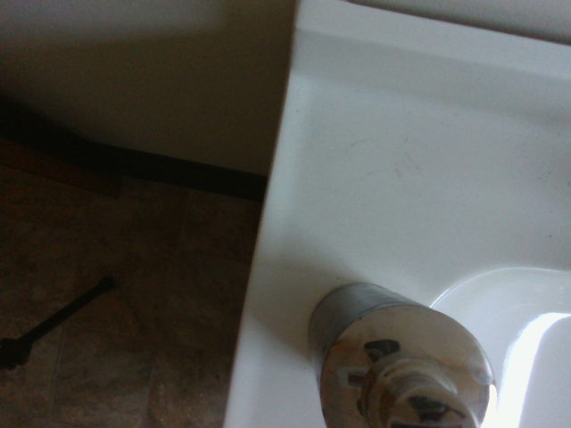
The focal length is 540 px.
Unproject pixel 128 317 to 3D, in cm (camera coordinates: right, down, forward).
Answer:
(-33.6, 23.3, 116.0)

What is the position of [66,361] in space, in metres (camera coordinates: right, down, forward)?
(-0.468, 0.325, 1.161)

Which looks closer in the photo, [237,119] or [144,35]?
[144,35]

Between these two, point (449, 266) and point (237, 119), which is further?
point (237, 119)

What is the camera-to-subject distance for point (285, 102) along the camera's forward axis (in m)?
0.337

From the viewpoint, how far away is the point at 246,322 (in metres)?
0.332

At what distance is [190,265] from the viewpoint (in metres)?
1.162

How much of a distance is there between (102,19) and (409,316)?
1.038ft

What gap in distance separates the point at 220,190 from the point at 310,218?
32.75 inches

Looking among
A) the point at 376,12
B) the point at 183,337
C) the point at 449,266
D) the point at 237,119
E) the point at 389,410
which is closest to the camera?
the point at 389,410

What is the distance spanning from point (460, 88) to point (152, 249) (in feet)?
3.115

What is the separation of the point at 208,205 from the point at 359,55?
894 millimetres

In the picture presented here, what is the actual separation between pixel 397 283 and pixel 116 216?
94.9cm

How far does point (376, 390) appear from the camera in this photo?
16.8cm

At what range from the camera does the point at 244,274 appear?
1.159 metres

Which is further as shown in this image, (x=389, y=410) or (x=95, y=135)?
(x=95, y=135)

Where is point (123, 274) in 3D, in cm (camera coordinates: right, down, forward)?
(-35.0, 14.0, 116.6)

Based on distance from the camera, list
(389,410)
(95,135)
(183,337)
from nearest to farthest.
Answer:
(389,410) → (95,135) → (183,337)

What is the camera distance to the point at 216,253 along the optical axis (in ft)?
3.812

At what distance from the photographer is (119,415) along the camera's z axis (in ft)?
3.799

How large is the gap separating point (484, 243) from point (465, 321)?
0.161 feet

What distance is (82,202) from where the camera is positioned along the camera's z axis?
1179mm

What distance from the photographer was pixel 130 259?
45.97 inches
